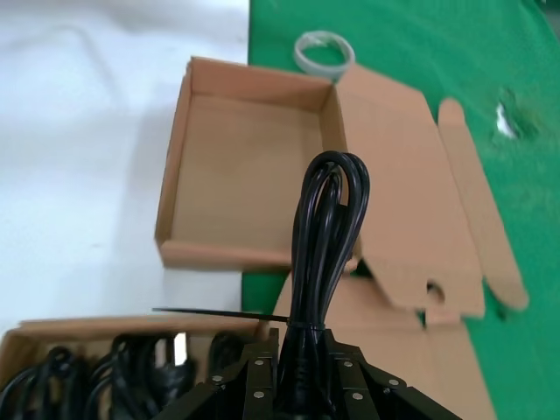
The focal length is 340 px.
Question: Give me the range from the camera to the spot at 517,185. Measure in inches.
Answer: Approximately 18.6 inches

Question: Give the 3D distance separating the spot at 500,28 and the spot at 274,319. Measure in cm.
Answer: Approximately 74.0 centimetres

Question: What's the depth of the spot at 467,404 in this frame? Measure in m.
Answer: Approximately 0.320 metres

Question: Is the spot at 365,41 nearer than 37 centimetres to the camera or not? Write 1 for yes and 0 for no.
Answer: 0

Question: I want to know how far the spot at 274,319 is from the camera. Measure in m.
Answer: Approximately 0.276 metres

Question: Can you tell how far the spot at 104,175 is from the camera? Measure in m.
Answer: Approximately 0.373 metres

